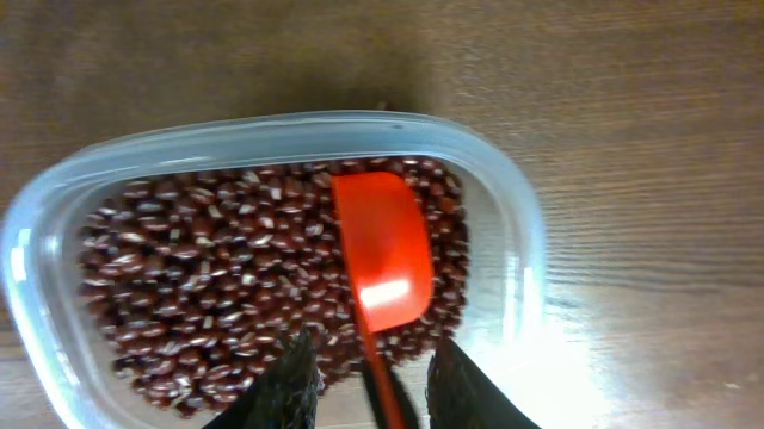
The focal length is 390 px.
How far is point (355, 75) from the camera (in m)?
0.17
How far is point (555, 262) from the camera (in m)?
0.20
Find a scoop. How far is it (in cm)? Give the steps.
Pixel: (386, 243)
Edges: (355, 304), (432, 291)
Apparent size = sqrt((432 - 355)^2 + (304 - 291)^2) = 78 px
Physical size: about 2.9 cm
Depth = focal length * physical size / apparent size = 390 * 2.9 / 78 = 14.5 cm
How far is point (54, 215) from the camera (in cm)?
11.2
